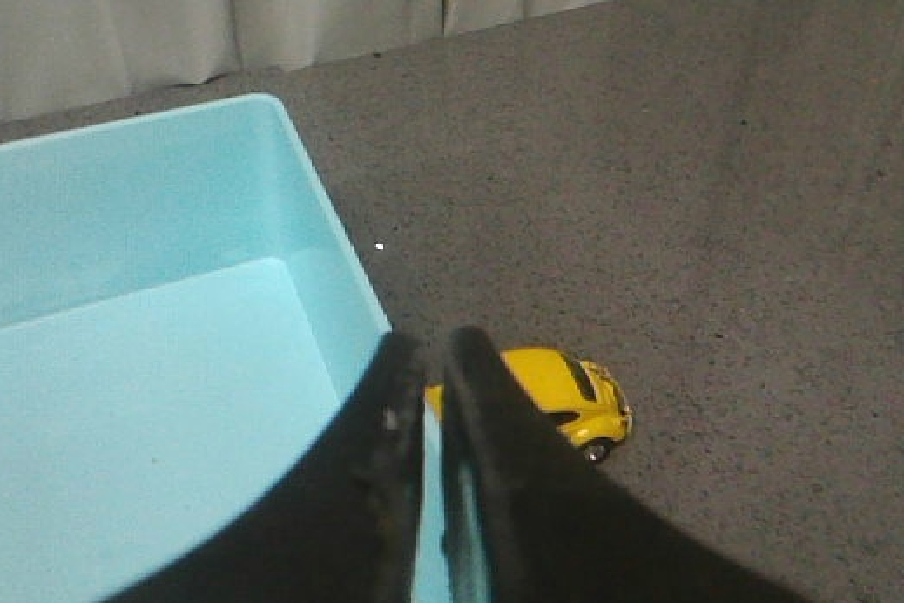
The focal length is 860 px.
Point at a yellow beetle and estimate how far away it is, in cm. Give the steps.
Location: (575, 392)
Endpoints: (535, 347), (619, 442)
Apparent size = √((619 - 535)² + (442 - 347)²) = 127 px
Real size ≈ 5.4 cm
Depth = focal length · real size / apparent size = 860 · 5.4 / 127 = 36.6 cm
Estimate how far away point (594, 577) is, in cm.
5.9
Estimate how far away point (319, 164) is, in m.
0.56
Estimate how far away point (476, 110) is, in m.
0.61
